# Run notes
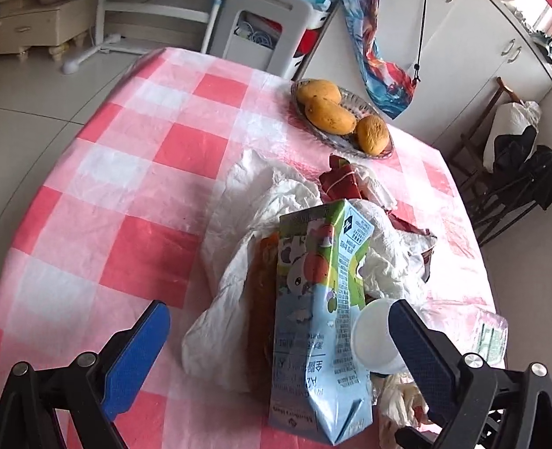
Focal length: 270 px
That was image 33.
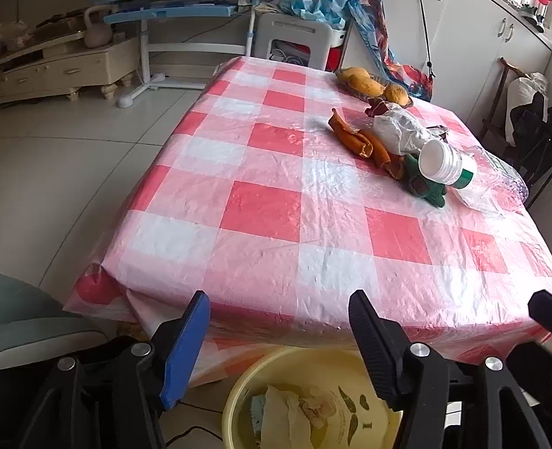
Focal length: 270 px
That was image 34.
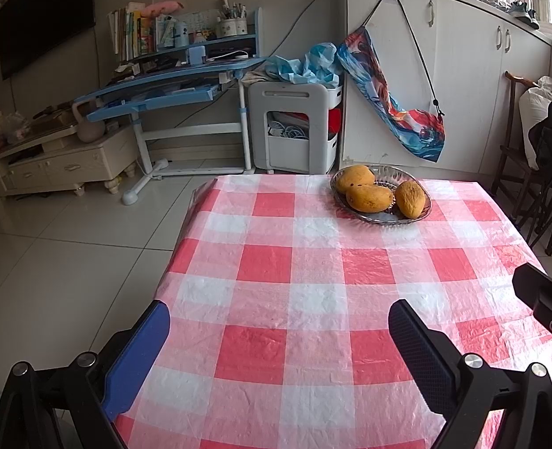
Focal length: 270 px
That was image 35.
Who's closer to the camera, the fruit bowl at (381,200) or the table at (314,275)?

The table is closer to the camera.

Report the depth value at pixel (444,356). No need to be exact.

Pixel (444,356) sits about 3 inches away.

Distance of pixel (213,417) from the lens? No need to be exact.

Around 6 inches.

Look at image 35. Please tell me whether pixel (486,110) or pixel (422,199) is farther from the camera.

Looks like pixel (486,110).

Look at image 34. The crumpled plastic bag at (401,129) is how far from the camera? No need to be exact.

11 inches, roughly.

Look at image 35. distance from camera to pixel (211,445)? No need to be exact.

Close to 6 inches.

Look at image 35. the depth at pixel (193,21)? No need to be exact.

Roughly 41 inches.

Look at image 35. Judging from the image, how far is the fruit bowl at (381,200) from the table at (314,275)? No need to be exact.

roughly 6 inches

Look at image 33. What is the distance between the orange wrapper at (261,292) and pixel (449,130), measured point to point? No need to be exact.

Straight line: 58 inches.

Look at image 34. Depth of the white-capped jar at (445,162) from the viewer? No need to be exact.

Estimated at 8 inches.

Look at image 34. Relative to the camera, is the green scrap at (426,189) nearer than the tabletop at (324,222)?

no

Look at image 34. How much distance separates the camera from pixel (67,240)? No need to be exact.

Depth: 24 inches.

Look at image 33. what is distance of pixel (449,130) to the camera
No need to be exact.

That's 45 inches.

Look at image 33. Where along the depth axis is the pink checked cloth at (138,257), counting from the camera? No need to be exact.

Roughly 6 inches.

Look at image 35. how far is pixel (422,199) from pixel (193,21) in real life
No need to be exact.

53 inches

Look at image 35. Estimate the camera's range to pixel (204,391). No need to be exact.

Roughly 7 inches from the viewpoint.

